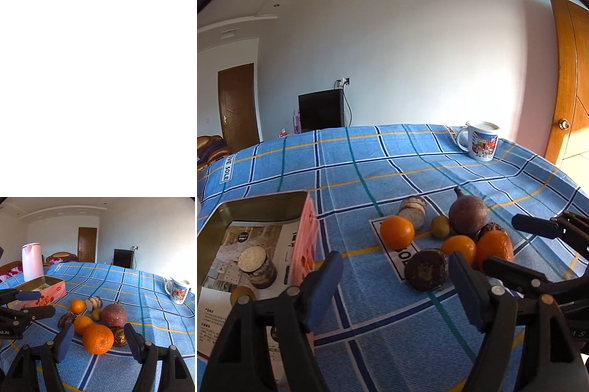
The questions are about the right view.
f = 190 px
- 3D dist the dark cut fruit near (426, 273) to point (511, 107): 1.197 metres.
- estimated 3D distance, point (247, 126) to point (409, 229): 4.584 metres.
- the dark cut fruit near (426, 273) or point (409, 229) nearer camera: The dark cut fruit near (426, 273).
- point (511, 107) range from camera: 0.877 metres.
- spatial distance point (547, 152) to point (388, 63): 1.292 metres.
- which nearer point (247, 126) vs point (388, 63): Point (388, 63).
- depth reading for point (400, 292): 0.147 metres.
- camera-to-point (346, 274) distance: 0.159 metres.
